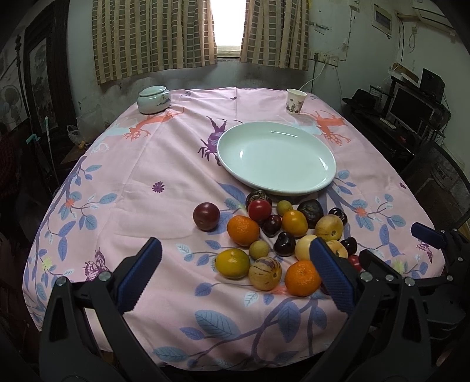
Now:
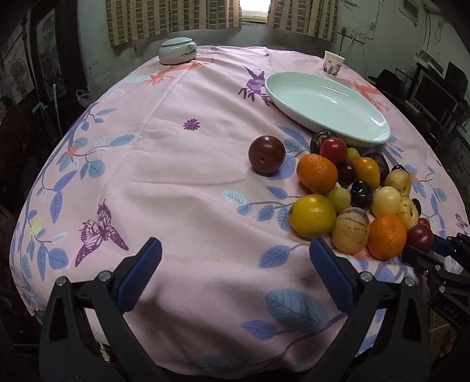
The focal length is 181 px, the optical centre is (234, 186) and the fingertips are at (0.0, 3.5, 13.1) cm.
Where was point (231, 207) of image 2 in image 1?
[180, 256]
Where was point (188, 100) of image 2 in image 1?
[157, 161]
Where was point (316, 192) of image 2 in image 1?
[241, 244]
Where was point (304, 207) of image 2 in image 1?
[223, 258]
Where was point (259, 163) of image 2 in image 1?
[199, 224]
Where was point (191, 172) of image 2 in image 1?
[155, 229]
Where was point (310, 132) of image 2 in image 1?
[250, 188]
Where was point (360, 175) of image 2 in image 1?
[285, 226]
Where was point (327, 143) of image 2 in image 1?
[253, 204]
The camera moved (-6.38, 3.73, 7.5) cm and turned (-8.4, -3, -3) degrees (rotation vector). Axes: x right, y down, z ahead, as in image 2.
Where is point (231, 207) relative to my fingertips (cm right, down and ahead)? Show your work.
Match in image 1: (180, 256)
Lens distortion: too large to triangulate
Estimated depth ≈ 16.6 cm
Right of the camera = (x − centre x) × depth ÷ focal length = (231 − 234) × 16.6 ÷ 181 = -0.3 cm
Down from the camera = (y − centre y) × depth ÷ focal length = (207 − 186) × 16.6 ÷ 181 = 1.9 cm
Offset = (right, down, depth) − fingertips = (-0.3, 1.9, 16.6) − (0.0, 3.5, 13.1) = (-0.3, -1.6, 3.5) cm
Between the fingers? no
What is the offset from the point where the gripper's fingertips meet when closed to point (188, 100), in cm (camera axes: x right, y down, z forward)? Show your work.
Match in image 1: (157, 161)
Lens distortion: too large to triangulate
Estimated depth ≈ 29.5 cm
Right of the camera ≈ -8.5 cm
Down from the camera ≈ -15.6 cm
Offset = (right, down, depth) − fingertips = (-8.5, -15.6, 29.5) − (0.0, 3.5, 13.1) = (-8.5, -19.1, 16.4) cm
Between the fingers? no
